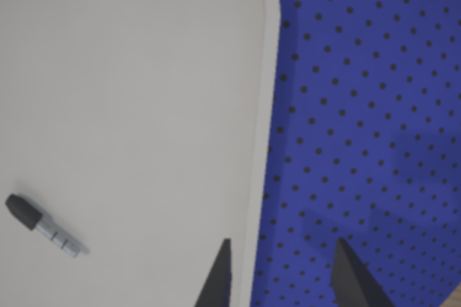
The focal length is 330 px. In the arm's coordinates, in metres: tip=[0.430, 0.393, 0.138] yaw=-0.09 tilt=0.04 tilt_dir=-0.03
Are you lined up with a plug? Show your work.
Plug: at (36, 221)
Going straight down, the gripper lands at: (269, 186)
Offset right in the image ~ -0.128 m
Offset up in the image ~ -0.018 m
Image right, in the arm's axes = (cos(yaw), sin(yaw)) = (cos(-0.09), sin(-0.09)) = (0.996, -0.090)
Image up, in the arm's axes = (-sin(yaw), cos(yaw)) = (0.090, 0.996)
Move = offset right * image right + offset up * image up = -0.128 * (0.996, -0.090) + (-0.018) * (0.090, 0.996) = (-0.129, -0.006) m
Goal = tip + move = (0.430, 0.393) + (-0.129, -0.006) = (0.301, 0.387) m
Distance to move = sqrt((-0.129)**2 + (-0.006)**2) = 0.129 m
Lined up (within 0.02 m)? 0.129 >= 0.02, so no
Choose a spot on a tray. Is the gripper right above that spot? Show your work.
Tray: at (102, 140)
Going straight down, the gripper lands at: (269, 186)
Offset right in the image ~ -0.081 m
Offset up in the image ~ 0.025 m
Image right, in the arm's axes = (cos(yaw), sin(yaw)) = (cos(-0.09), sin(-0.09)) = (0.996, -0.090)
Image up, in the arm's axes = (-sin(yaw), cos(yaw)) = (0.090, 0.996)
Move = offset right * image right + offset up * image up = -0.081 * (0.996, -0.090) + 0.025 * (0.090, 0.996) = (-0.078, 0.032) m
Goal = tip + move = (0.430, 0.393) + (-0.078, 0.032) = (0.352, 0.425) m
Distance to move = sqrt((-0.078)**2 + 0.032**2) = 0.084 m
Lined up (within 0.02 m)? 0.084 >= 0.02, so no
